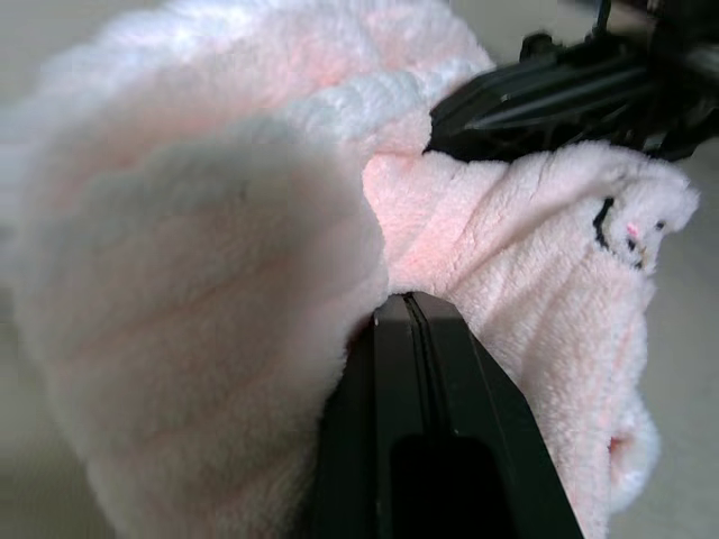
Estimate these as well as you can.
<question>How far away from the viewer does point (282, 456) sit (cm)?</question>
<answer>Roughly 6.1 cm from the viewpoint.</answer>
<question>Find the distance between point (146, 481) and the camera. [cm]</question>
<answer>5.8 cm from the camera.</answer>
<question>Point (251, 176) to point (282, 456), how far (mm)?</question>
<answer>Around 40 mm, point to point.</answer>
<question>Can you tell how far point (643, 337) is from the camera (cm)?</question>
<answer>Approximately 8.4 cm.</answer>
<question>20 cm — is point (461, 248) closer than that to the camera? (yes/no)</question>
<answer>yes</answer>
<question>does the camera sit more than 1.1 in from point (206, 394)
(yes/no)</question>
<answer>yes</answer>
